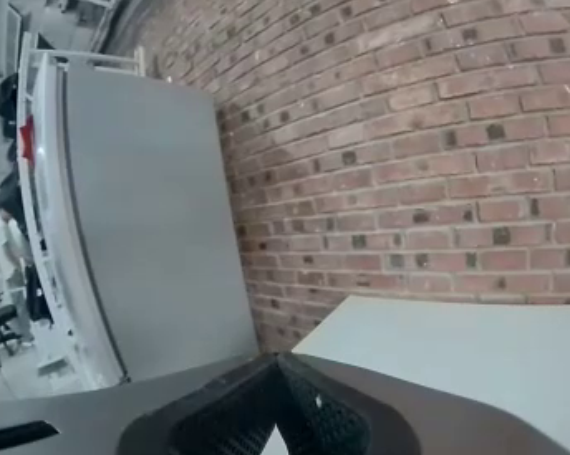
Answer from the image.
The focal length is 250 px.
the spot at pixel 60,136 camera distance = 44.1 centimeters
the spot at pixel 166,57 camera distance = 106.9 centimeters
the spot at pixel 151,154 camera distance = 63.9 centimeters
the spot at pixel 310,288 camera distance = 82.0 centimeters
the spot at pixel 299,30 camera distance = 65.6 centimeters
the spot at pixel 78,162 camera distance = 48.2 centimeters
